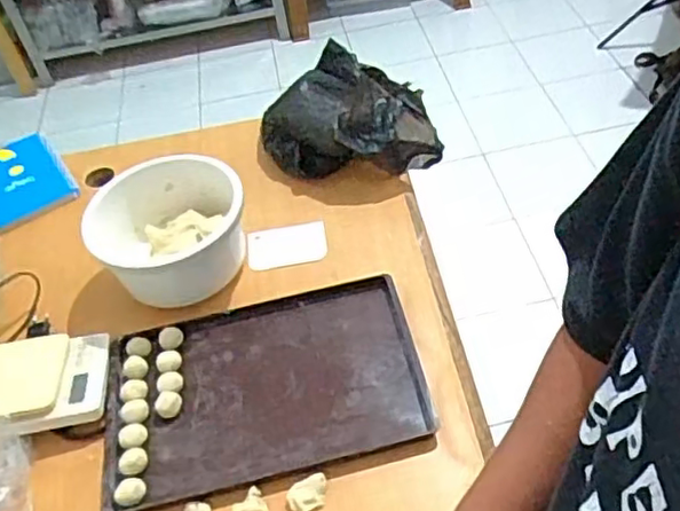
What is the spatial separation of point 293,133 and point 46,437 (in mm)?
543

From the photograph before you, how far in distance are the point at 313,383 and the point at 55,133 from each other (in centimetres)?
214.7

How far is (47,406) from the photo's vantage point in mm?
865

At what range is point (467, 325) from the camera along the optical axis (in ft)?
6.034

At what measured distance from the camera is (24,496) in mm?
816

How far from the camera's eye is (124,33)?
9.009 feet

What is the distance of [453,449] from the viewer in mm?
796

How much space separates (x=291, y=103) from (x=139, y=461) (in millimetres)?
586

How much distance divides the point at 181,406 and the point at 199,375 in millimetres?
44

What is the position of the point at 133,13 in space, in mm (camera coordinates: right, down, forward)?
(-791, -929, 2695)

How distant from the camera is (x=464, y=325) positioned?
183.8cm

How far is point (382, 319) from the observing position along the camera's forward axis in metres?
0.919

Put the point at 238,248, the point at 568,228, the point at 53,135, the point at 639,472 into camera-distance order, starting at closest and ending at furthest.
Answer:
the point at 639,472, the point at 568,228, the point at 238,248, the point at 53,135

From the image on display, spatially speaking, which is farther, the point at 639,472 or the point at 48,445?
the point at 48,445

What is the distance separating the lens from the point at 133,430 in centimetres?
85.6

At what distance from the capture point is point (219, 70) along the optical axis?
2862mm

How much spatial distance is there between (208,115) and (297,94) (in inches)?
69.41

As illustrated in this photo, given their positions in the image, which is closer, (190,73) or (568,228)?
(568,228)

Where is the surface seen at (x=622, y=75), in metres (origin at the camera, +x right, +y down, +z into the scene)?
(1.017, -0.648, 2.467)

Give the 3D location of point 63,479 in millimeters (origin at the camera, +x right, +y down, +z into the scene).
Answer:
(-312, 252, 837)

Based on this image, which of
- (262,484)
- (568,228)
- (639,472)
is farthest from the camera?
(262,484)

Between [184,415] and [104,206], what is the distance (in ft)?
1.111

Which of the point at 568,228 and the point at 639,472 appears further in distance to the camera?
the point at 568,228
